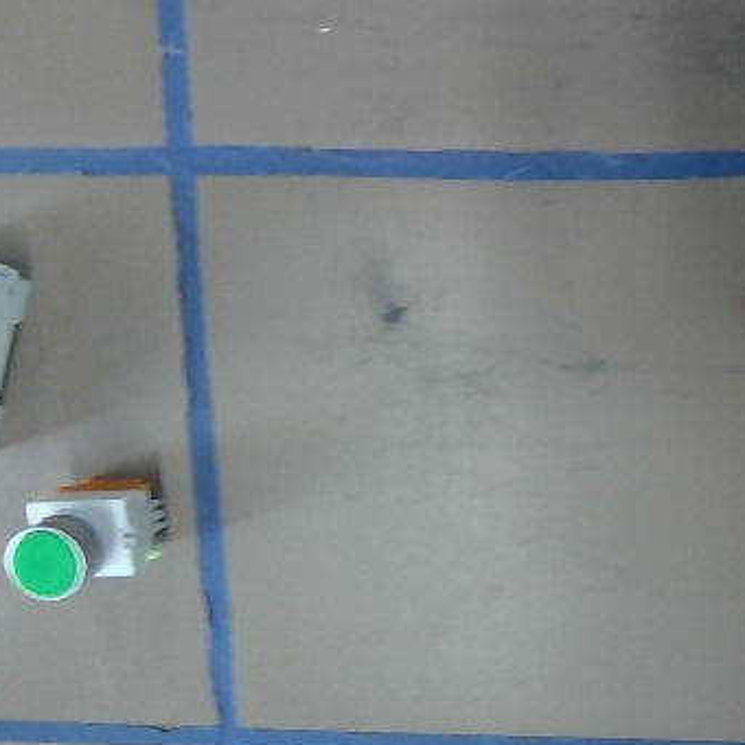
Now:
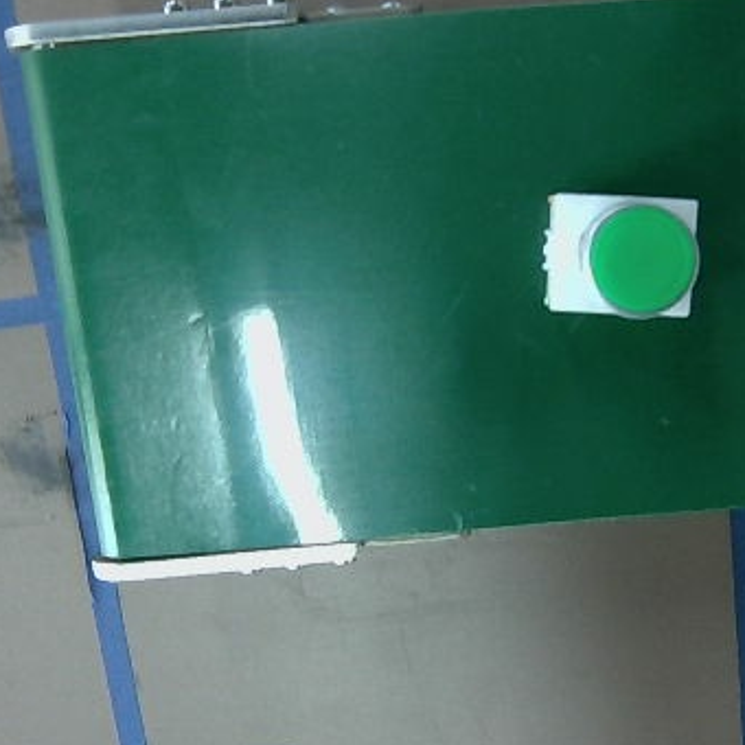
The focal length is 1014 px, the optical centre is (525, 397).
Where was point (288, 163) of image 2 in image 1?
out of view
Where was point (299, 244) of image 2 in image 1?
out of view
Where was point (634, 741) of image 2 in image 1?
out of view
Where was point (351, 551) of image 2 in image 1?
out of view
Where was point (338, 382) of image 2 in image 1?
out of view
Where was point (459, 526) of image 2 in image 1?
out of view
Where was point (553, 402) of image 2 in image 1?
out of view
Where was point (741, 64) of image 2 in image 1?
out of view
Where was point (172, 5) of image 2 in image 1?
out of view
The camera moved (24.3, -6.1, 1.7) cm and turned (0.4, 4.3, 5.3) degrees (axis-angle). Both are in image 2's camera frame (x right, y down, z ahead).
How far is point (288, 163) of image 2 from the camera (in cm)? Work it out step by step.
Same point in image 1: out of view, so can't triangulate
Depth by eye ~ 28.5 cm
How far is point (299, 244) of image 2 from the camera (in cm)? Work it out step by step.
Same point in image 1: out of view, so can't triangulate
Depth by eye ~ 28.9 cm
